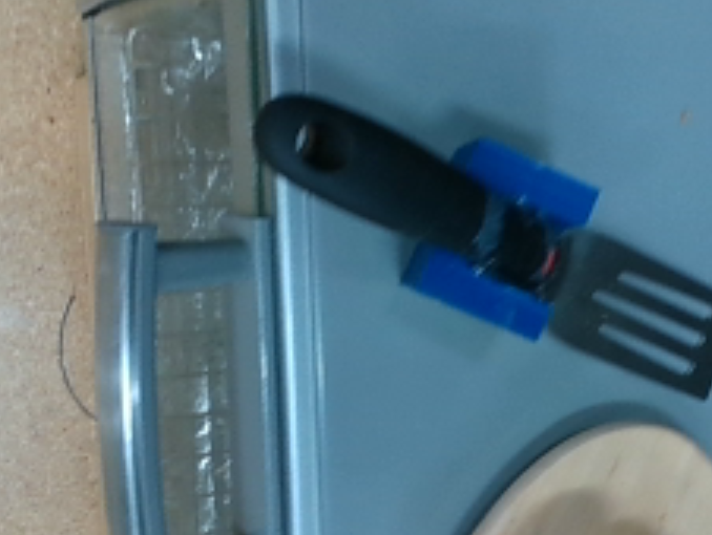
If I'm looking through this camera, how far away is point (212, 489)?
=> about 47.0 cm
What depth would a depth sensor at the camera report for the black spatula seen at (496, 231)?
=> about 27.0 cm
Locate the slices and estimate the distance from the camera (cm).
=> can't see any slices
